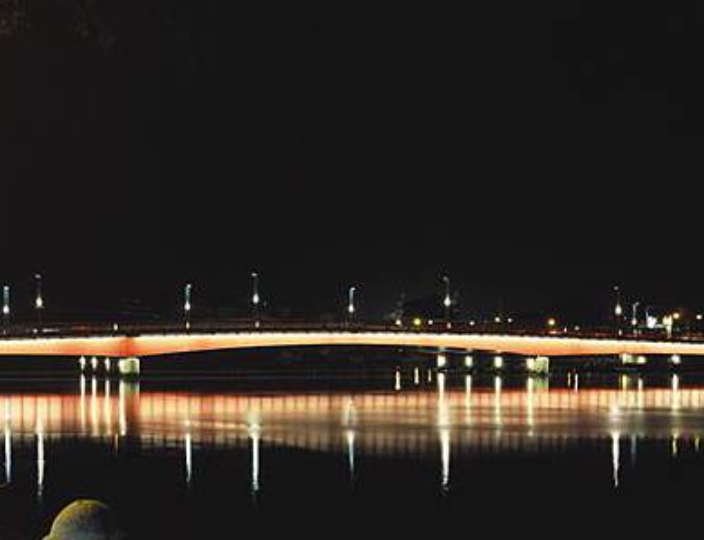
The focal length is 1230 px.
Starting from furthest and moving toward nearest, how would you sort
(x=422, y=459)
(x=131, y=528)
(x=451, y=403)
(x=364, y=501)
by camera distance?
(x=451, y=403), (x=422, y=459), (x=364, y=501), (x=131, y=528)

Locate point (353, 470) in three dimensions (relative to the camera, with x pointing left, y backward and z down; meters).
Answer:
(-0.06, -39.91, 6.54)

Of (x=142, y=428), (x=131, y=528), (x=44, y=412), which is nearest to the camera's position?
(x=131, y=528)

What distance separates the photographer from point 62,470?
38352mm

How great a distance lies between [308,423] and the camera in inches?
2300

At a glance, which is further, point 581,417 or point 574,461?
point 581,417

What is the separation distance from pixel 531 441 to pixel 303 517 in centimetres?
2276

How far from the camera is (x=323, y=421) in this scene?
59.7 metres

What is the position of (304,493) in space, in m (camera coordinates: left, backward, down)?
(1.31, -34.00, 6.24)

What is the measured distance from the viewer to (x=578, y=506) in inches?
1296

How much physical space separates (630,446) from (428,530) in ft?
75.8

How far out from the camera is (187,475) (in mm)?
37868

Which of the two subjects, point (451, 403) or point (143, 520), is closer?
point (143, 520)

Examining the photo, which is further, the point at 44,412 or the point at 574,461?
the point at 44,412

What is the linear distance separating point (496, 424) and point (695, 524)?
2900 cm

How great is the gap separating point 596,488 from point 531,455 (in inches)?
324

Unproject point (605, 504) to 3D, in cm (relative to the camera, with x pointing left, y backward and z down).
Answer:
(-690, -3354, 639)

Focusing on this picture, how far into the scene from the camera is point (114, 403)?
75.6 metres

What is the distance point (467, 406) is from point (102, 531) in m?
68.3

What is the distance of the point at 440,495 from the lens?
34.5m

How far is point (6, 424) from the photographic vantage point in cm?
5541

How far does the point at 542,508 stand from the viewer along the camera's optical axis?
106 feet

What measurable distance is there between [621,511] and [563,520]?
2.76m
